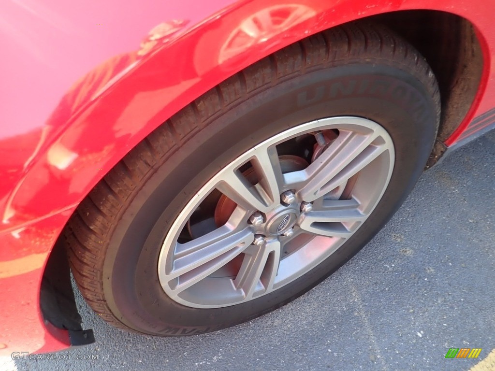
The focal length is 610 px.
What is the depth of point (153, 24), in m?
0.811
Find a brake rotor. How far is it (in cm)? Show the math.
Location: (251, 178)
Edge pixels: (214, 214), (298, 156)
Apparent span = √((298 − 214)² + (214 − 156)²) = 102 px
Real span ≈ 19.4 cm
Depth = focal length × real span / apparent span = 610 × 19.4 / 102 = 116.0 cm
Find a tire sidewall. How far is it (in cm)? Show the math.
Location: (234, 140)
Edge pixels: (105, 295), (414, 78)
Apparent span = √((414 − 105)² + (295 − 78)²) = 378 px
Real span ≈ 62.4 cm
Depth = focal length × real span / apparent span = 610 × 62.4 / 378 = 100.7 cm
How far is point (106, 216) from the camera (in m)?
0.943
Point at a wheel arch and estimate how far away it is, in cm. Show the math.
Location: (222, 70)
Edge pixels: (21, 185), (478, 36)
Apparent span = √((478 − 21)² + (185 − 36)²) = 481 px
Real span ≈ 67.2 cm
Depth = focal length × real span / apparent span = 610 × 67.2 / 481 = 85.2 cm
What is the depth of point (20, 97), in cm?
81.5
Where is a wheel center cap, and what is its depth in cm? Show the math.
Location: (281, 222)
Edge pixels: (267, 231), (295, 212)
Apparent span = √((295 − 267)² + (231 − 212)²) = 34 px
Real span ≈ 6.5 cm
Depth = focal length × real span / apparent span = 610 × 6.5 / 34 = 116.6 cm
